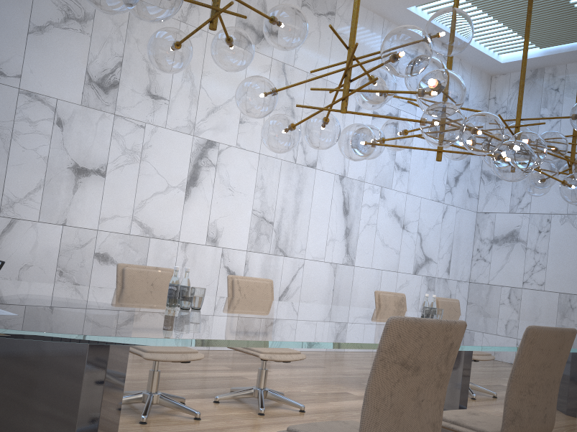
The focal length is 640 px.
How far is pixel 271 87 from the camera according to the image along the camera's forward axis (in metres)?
4.16

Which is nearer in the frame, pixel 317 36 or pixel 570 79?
pixel 317 36

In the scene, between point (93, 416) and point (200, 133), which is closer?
point (93, 416)

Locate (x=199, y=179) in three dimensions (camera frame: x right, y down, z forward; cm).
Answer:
(-105, -43, 753)

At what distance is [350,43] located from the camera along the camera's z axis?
13.5ft

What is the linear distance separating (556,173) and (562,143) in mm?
355

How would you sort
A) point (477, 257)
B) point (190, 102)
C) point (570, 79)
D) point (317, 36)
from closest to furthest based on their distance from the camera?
point (190, 102) → point (317, 36) → point (570, 79) → point (477, 257)

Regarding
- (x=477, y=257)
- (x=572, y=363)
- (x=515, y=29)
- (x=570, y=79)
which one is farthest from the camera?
(x=477, y=257)

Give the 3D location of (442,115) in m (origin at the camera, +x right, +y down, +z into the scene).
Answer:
(0.90, -0.58, 3.71)

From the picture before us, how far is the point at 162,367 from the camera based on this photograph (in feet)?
20.1

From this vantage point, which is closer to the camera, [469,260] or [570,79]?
[570,79]

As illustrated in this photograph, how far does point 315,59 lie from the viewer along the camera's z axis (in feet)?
28.6

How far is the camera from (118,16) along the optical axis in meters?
6.81

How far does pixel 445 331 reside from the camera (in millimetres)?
2482

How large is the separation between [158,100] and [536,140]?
4.23 meters

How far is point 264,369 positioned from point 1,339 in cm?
275

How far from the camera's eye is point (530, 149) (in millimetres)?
4200

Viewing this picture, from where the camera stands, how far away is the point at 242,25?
25.9ft

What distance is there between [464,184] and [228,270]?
5147 millimetres

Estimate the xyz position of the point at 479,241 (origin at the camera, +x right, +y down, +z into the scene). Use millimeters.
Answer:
(3367, 450, 11240)

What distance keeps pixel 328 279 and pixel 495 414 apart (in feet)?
11.4

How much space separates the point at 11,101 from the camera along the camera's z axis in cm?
611

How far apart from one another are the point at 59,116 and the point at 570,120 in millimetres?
4738
